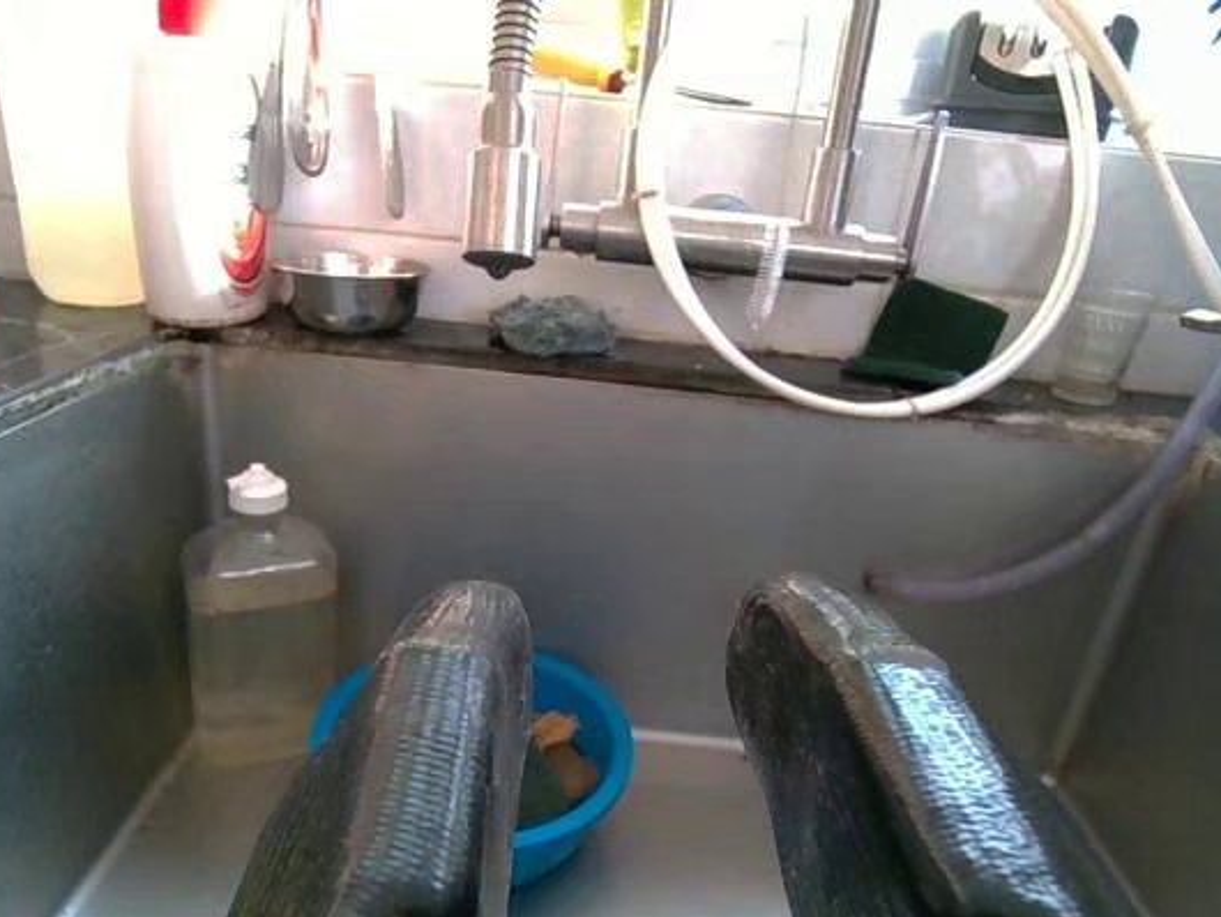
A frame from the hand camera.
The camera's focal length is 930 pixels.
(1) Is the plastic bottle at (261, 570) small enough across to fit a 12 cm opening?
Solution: yes
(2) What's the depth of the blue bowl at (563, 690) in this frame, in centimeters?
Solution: 53.5 cm
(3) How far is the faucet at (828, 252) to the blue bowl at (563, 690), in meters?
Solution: 0.277 m
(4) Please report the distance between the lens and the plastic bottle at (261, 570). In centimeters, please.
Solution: 48.4 cm
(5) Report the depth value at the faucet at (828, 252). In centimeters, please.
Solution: 46.5 cm
